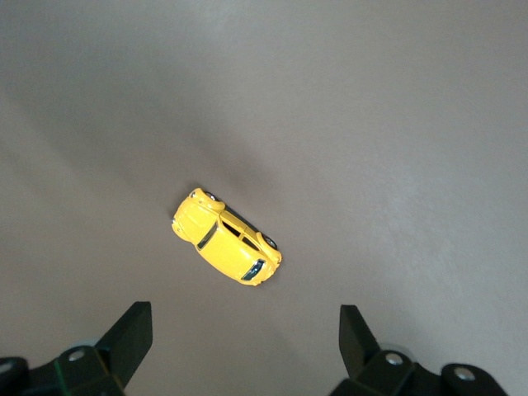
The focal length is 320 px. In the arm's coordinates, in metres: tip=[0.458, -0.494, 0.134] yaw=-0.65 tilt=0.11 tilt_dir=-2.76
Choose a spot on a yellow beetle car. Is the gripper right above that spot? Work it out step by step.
Yellow beetle car: at (233, 247)
Spot straight below the gripper: (262, 247)
Error right in the image: about -0.024 m
Error up in the image: about 0.005 m
Image right, in the arm's axes = (cos(yaw), sin(yaw)) = (cos(-0.65), sin(-0.65)) = (0.796, -0.605)
Image up, in the arm's axes = (-sin(yaw), cos(yaw)) = (0.605, 0.796)
Move = error right * image right + error up * image up = -0.024 * (0.796, -0.605) + 0.005 * (0.605, 0.796) = (-0.016, 0.018) m
Goal = tip + move = (0.458, -0.494) + (-0.016, 0.018) = (0.442, -0.476) m
Length of the move = sqrt((-0.016)^2 + 0.018^2) = 0.024 m
Lined up (within 0.02 m)? 0.024 >= 0.02, so no
